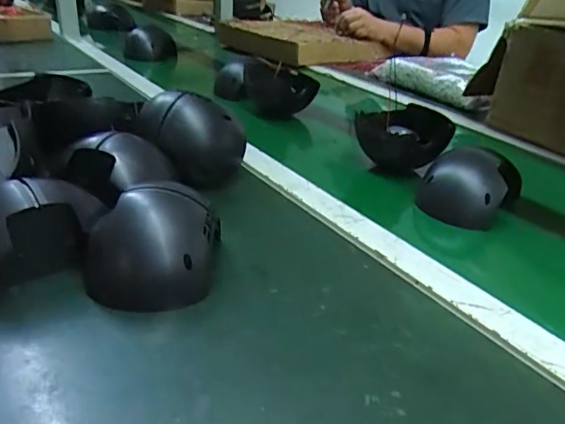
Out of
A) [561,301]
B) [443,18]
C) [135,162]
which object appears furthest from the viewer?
[443,18]

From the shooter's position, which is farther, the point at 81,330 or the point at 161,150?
the point at 161,150

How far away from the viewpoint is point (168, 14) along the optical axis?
1.505 m

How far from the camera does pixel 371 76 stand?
3.813 feet

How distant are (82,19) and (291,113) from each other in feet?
2.971

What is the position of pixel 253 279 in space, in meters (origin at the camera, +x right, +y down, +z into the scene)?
(-0.024, 0.056, 0.417)

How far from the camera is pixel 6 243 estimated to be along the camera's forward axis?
0.356 metres

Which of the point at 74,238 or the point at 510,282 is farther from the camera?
the point at 510,282

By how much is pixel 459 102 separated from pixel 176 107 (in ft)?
2.031

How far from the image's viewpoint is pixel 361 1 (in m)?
1.652

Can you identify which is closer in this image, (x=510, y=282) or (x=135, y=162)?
(x=135, y=162)

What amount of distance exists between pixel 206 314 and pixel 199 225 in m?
0.068

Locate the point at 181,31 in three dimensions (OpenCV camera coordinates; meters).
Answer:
(-0.289, -0.516, 1.447)

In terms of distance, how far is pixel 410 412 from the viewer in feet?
1.005

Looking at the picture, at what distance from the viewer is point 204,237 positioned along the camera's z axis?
393 mm

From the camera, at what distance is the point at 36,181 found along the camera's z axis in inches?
15.24

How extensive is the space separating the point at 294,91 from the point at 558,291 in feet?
1.639

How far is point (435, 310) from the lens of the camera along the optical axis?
0.401 meters

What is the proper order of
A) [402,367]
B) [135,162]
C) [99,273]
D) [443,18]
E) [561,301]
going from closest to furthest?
[402,367]
[99,273]
[135,162]
[561,301]
[443,18]

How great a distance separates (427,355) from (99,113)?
16.22 inches

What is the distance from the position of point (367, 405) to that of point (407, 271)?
163mm

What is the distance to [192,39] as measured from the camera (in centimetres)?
141.2

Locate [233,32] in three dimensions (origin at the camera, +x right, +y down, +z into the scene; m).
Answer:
(-0.119, -0.432, 1.213)
